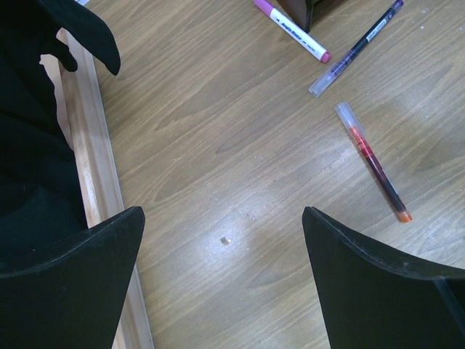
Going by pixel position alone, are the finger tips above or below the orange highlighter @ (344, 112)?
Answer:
Below.
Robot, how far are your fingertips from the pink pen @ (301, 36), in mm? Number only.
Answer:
273
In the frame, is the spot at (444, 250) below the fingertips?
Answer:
Yes.
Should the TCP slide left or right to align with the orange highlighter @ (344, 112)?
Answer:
right
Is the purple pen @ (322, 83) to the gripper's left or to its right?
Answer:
right
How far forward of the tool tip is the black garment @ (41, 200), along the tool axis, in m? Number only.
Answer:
0.083
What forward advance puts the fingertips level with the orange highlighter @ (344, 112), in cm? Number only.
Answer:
17.3
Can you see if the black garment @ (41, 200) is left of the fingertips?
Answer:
Yes.
